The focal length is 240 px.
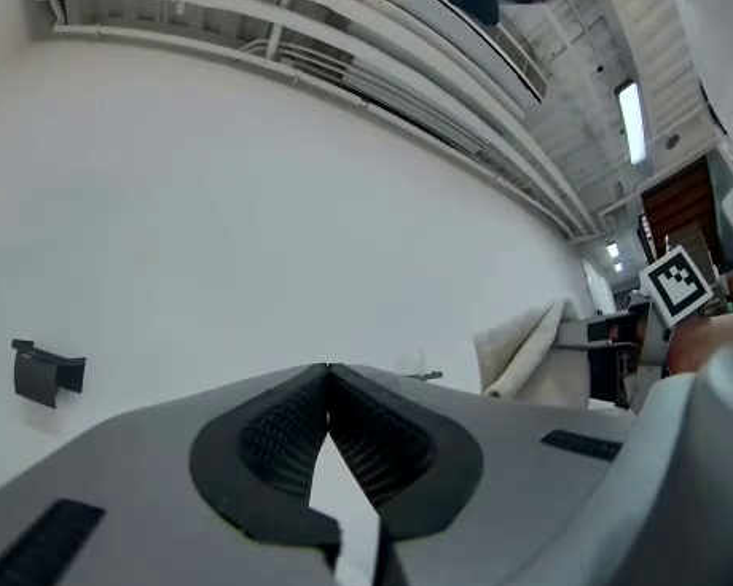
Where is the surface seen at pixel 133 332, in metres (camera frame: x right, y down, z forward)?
(-0.667, 0.147, 0.509)

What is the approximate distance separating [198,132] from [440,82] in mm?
1468

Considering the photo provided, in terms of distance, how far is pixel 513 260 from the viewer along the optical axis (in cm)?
196.5

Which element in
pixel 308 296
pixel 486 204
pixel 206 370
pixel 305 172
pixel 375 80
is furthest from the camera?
pixel 486 204

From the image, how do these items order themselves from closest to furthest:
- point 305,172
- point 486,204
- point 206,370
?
point 206,370 → point 305,172 → point 486,204

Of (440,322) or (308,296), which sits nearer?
(308,296)

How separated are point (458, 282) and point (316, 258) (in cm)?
88.6

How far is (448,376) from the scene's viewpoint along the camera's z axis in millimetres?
1189

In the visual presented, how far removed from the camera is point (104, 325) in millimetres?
456

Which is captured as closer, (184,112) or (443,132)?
(184,112)

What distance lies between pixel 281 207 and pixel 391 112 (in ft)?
3.94

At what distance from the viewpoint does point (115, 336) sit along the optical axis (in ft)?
1.56

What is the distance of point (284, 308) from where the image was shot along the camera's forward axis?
0.80 m

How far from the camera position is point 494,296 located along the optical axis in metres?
1.62

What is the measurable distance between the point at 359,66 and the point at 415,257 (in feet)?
3.95

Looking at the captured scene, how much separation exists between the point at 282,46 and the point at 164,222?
1.23 meters

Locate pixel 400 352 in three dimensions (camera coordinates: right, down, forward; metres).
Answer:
(0.149, 0.257, 1.048)

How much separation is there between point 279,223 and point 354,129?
87.1 cm

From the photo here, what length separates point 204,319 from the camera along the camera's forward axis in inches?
25.29

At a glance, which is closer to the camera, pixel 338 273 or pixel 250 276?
pixel 250 276

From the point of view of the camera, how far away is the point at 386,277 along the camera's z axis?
1.10m

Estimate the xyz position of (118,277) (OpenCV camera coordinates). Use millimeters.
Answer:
(-744, -13, 498)

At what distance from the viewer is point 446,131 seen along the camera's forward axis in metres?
1.60
